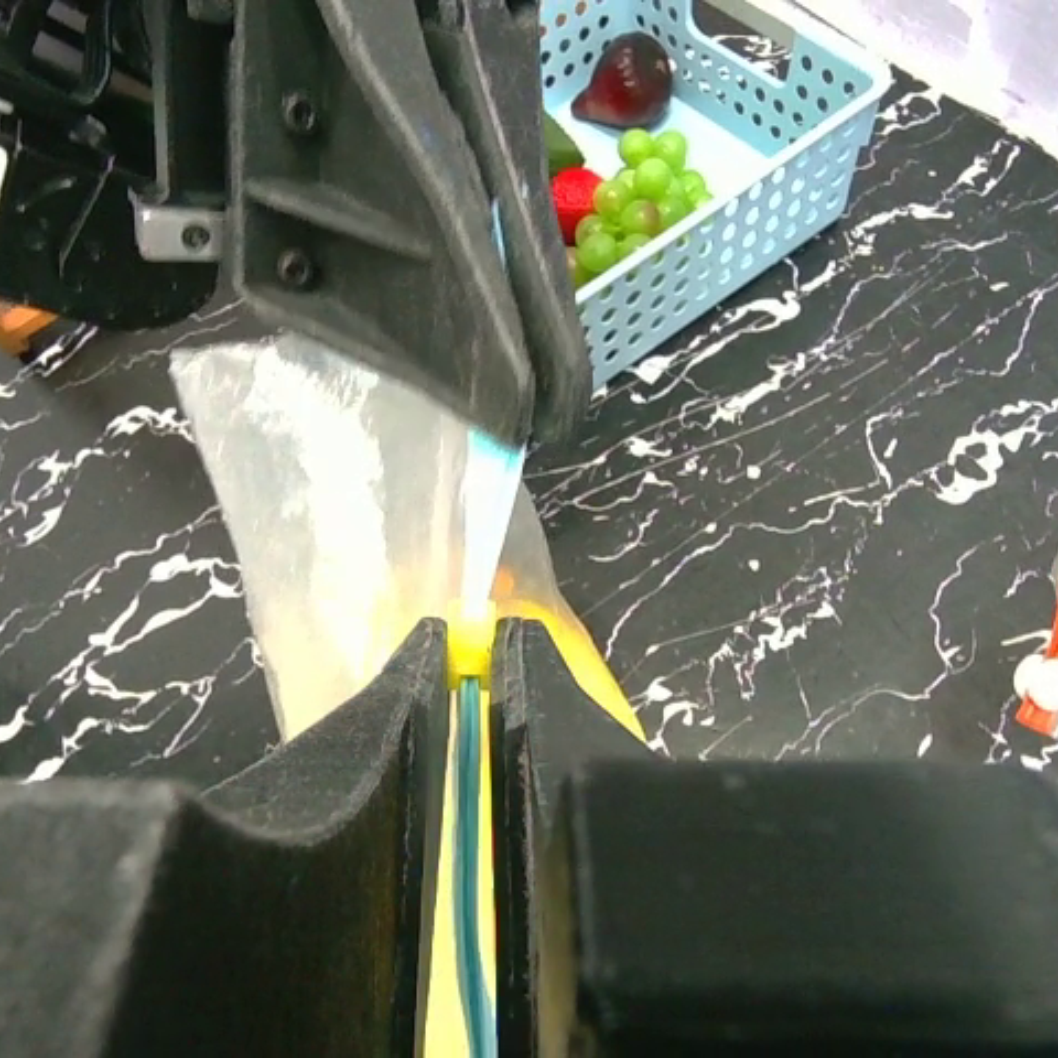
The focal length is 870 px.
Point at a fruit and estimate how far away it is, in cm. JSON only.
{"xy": [633, 78], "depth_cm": 49.8}
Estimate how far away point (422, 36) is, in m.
0.143
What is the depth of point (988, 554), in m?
0.377
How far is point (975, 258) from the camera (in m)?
0.448
